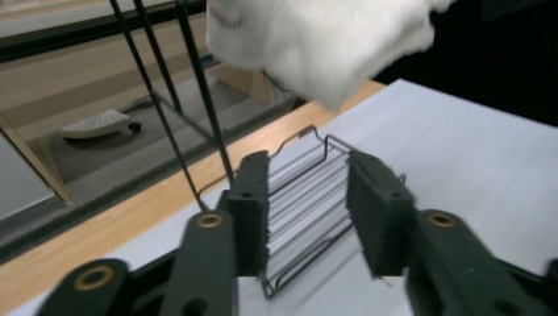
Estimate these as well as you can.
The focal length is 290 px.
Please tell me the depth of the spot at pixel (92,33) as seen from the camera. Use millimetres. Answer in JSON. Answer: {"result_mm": 792}
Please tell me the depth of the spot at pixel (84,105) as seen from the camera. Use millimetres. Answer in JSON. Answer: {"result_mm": 1172}
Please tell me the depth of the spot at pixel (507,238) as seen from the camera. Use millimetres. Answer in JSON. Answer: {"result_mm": 308}
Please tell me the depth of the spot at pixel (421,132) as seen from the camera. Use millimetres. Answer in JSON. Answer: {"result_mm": 464}
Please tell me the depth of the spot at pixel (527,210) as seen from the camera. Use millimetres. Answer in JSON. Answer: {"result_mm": 334}
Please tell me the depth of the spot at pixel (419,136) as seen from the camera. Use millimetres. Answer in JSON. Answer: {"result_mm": 457}
